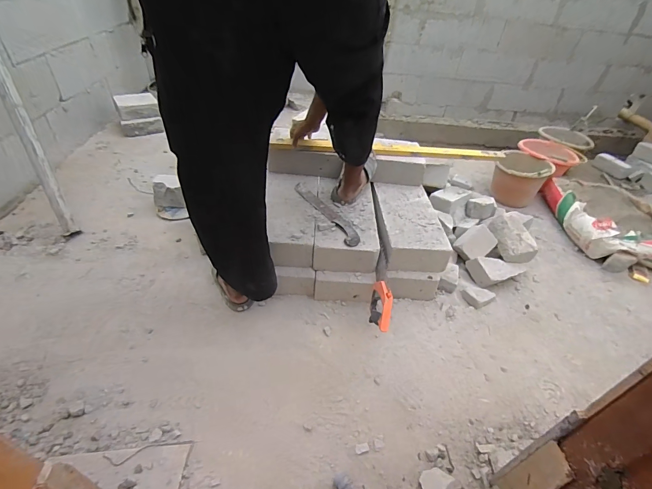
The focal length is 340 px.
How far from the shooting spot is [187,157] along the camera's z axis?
62.5 centimetres

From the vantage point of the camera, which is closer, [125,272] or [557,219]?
[125,272]

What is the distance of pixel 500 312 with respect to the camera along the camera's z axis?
1.171 metres

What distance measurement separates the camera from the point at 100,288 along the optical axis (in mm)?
1146

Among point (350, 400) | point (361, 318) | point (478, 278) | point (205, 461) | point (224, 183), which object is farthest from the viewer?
point (478, 278)

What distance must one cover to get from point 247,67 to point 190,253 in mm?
915

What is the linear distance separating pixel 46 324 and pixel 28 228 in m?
0.545

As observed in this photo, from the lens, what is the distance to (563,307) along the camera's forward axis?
1.225m

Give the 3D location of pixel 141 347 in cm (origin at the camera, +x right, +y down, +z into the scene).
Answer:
(-51.4, 28.9, 96.2)

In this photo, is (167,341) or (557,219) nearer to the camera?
(167,341)

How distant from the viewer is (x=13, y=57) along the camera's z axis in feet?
4.970

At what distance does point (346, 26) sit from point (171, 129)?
0.341m

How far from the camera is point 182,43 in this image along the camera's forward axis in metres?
0.509

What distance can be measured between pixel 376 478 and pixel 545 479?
13.49 inches

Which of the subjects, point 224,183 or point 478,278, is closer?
point 224,183

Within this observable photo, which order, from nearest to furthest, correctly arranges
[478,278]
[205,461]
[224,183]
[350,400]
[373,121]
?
1. [224,183]
2. [205,461]
3. [350,400]
4. [373,121]
5. [478,278]

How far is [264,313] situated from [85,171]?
51.12 inches

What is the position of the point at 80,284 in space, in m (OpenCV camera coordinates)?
(-0.809, 0.136, 1.152)

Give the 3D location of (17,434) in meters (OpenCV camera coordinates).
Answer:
(-0.707, 0.438, 0.796)

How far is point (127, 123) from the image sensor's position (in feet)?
6.813

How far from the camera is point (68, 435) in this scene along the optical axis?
796 mm

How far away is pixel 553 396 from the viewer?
0.937 metres

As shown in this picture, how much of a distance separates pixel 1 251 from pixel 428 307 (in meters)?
1.503
